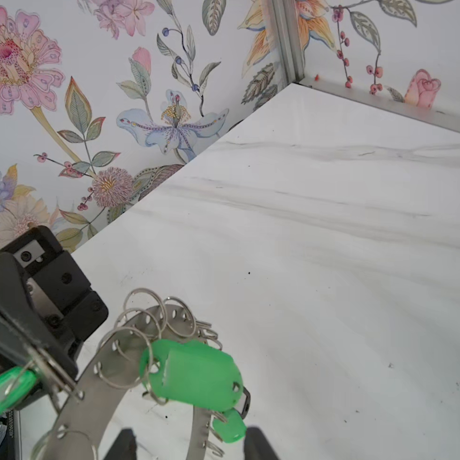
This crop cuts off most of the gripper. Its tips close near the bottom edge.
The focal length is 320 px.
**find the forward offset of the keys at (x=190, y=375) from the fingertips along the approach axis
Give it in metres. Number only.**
0.031

